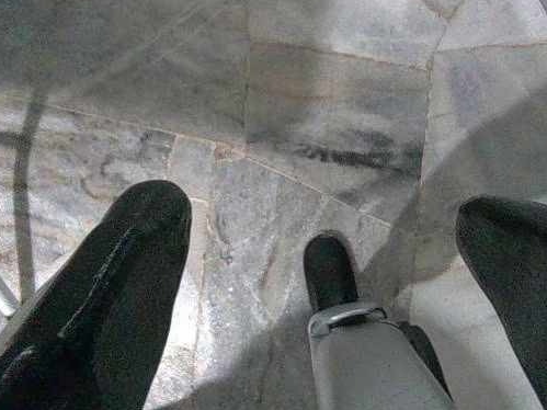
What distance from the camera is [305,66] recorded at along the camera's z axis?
2.079 ft

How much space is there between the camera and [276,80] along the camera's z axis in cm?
63.8

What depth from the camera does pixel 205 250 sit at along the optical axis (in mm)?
661

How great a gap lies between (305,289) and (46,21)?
21.84 inches

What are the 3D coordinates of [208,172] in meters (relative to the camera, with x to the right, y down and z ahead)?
(-0.094, -0.047, 0.655)

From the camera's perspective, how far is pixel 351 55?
627 mm

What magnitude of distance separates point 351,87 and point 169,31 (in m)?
0.28

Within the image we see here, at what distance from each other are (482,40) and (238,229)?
17.72 inches

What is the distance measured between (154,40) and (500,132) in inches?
20.60

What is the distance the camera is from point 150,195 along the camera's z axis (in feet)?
0.30

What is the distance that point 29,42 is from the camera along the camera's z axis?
2.215ft

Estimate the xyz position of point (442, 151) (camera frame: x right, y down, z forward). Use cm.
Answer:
(24.0, -7.5, 61.4)

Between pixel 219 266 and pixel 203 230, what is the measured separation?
0.190 ft

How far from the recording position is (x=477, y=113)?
2.001 ft

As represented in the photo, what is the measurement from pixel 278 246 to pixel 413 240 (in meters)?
0.19

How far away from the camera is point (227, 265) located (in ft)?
2.16

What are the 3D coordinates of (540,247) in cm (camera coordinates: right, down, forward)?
(4.5, 0.7, 7.2)

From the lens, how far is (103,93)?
26.23 inches
